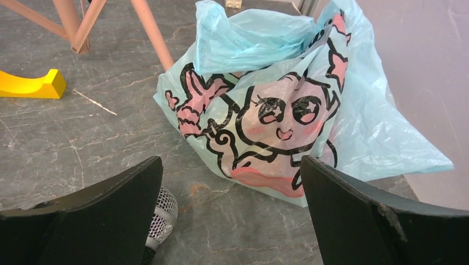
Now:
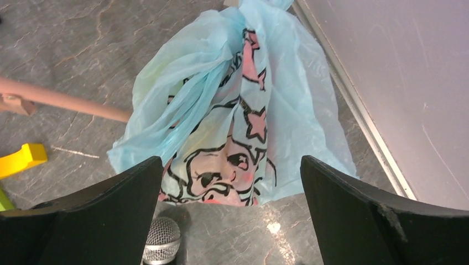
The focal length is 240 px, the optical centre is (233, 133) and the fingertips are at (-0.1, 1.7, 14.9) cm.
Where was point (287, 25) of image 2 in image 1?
[365, 26]
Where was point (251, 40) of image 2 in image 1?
[336, 22]
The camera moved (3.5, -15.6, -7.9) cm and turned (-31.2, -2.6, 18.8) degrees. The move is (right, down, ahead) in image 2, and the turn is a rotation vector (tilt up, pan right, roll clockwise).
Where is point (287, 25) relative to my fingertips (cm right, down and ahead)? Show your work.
In image 1: (365, 26)
Lens distortion: small
Corrected for the turn = (365, 26) rotated by (31.2, 2.6, -18.8) degrees = (376, -310)
Parallax in y = -310 − 25 = -335 px
Pixels from centre = -310 − 133 = -443 px
Depth = (focal length × move down − pixels from centre × move ahead) ÷ parallax = (240 × (-15.6) − (-443) × (-7.9)) ÷ (-335) = (-3744 − 3499.7) ÷ (-335) = -7243.7 ÷ (-335) = 21.6 cm
Right of the camera = (x − centre x) × depth ÷ focal length = (287 − 233) × 21.6 ÷ 240 = 4.9 cm
Down from the camera = (y − centre y) × depth ÷ focal length = (25 − 133) × 21.6 ÷ 240 = -9.7 cm
Offset = (right, down, depth) − fingertips = (4.9, -9.7, 21.6) − (-0.1, 1.7, 14.9) = (5.0, -11.4, 6.7) cm
Is that point where the fingertips would close? no
